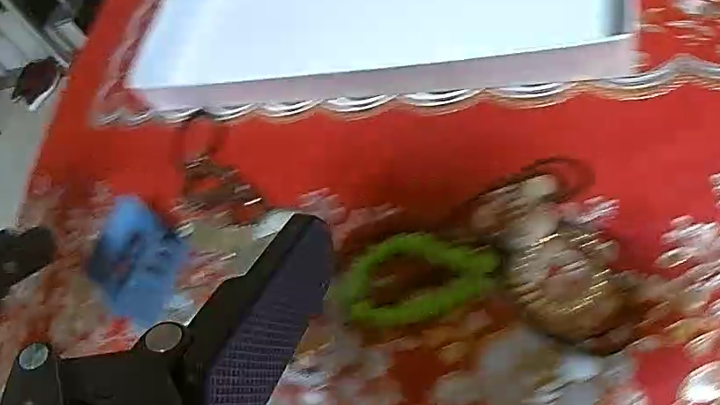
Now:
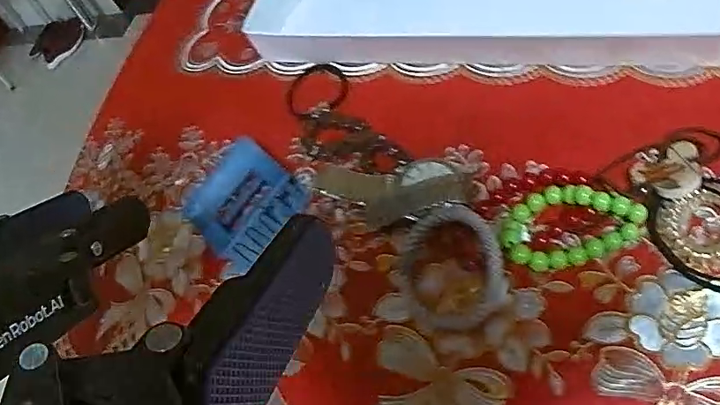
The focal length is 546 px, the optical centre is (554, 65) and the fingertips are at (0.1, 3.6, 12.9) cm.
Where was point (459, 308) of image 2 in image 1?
[315, 364]
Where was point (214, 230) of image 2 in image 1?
[111, 288]
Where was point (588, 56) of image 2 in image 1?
[440, 82]
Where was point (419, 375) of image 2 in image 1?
out of view
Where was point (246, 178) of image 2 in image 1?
[132, 236]
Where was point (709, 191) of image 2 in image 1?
[567, 234]
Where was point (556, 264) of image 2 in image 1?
[395, 321]
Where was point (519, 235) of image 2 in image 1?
[357, 290]
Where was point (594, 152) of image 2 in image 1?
[448, 191]
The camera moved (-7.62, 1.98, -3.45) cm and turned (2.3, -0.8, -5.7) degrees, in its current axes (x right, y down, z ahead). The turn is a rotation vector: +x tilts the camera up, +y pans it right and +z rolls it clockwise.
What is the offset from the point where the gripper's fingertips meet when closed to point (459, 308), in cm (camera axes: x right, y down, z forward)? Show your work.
In image 1: (315, 364)
Lens distortion: too large to triangulate
Depth ≈ 23.9 cm
Right of the camera ≈ -4.5 cm
Down from the camera ≈ 11.6 cm
From the fingertips = (right, down, depth) − fingertips = (-4.5, 11.6, 23.9) − (0.1, 3.6, 12.9) = (-4.6, 8.0, 11.0) cm
Between the fingers? no
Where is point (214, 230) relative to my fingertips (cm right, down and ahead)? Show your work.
In image 1: (111, 288)
Lens distortion: too large to triangulate
Depth ≈ 24.9 cm
Right of the camera ≈ -18.8 cm
Down from the camera ≈ 9.1 cm
From the fingertips = (right, down, depth) − fingertips = (-18.8, 9.1, 24.9) − (0.1, 3.6, 12.9) = (-18.9, 5.5, 12.0) cm
Between the fingers? no
